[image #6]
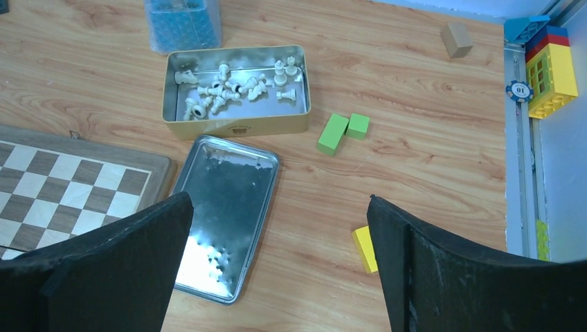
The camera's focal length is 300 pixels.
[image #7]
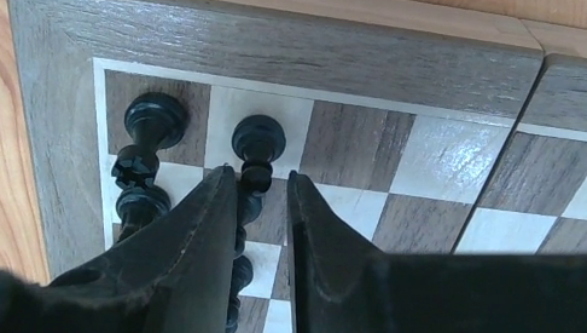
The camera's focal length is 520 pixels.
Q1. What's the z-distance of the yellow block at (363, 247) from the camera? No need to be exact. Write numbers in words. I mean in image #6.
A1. thirty-four centimetres

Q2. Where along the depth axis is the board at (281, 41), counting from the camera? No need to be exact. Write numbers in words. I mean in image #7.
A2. fourteen centimetres

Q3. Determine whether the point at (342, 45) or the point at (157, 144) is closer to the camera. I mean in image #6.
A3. the point at (157, 144)

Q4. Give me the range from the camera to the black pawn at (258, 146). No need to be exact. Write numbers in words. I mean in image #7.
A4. fifteen centimetres

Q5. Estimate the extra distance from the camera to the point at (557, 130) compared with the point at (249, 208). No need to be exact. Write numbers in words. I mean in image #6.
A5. seven centimetres

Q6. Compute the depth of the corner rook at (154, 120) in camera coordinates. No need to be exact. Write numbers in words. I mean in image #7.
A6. fourteen centimetres

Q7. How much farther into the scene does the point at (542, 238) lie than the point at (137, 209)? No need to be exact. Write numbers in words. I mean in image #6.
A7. six centimetres

